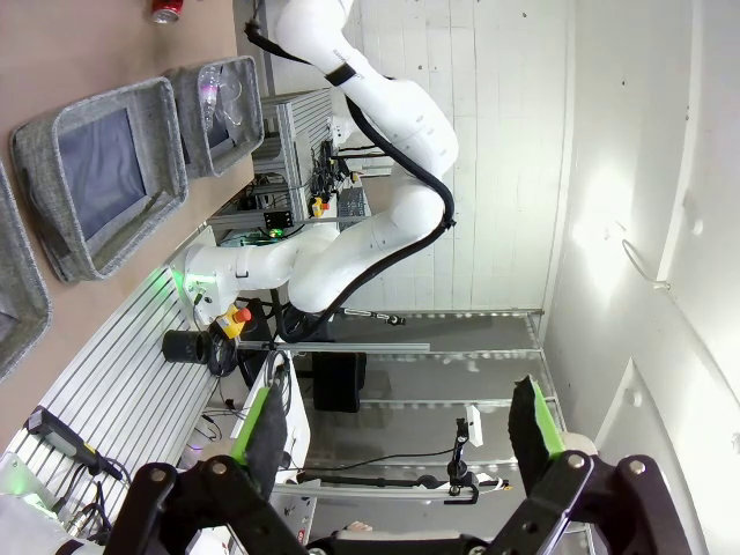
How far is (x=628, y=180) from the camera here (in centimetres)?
217.0

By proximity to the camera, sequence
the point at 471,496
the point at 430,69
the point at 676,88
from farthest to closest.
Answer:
the point at 430,69, the point at 676,88, the point at 471,496

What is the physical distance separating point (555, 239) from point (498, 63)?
163.2 centimetres

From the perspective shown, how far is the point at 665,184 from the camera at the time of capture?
1739mm

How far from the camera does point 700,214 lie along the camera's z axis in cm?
150.0

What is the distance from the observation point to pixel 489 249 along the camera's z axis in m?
3.75

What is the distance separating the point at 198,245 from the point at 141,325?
0.953 ft

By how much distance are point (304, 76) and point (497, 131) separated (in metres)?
1.69

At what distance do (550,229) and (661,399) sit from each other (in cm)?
204.9

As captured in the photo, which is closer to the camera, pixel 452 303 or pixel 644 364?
pixel 644 364

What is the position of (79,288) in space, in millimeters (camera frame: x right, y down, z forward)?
(-417, 8, 490)

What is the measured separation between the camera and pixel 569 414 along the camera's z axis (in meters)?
3.13

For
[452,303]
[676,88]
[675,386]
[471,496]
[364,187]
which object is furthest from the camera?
[452,303]

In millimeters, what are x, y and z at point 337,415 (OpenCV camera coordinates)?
(-323, 1136, 3476)

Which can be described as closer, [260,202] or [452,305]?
[260,202]

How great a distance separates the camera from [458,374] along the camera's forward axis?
3669 mm

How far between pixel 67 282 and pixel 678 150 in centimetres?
229.6

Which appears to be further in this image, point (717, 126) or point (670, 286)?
point (670, 286)

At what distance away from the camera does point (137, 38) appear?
1.807 feet

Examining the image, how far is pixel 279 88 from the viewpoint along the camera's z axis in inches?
131.85

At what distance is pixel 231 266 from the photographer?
3.266ft

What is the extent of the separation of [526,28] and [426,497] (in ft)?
10.80

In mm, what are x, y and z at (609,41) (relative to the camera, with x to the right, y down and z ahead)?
(1534, -1579, 2108)
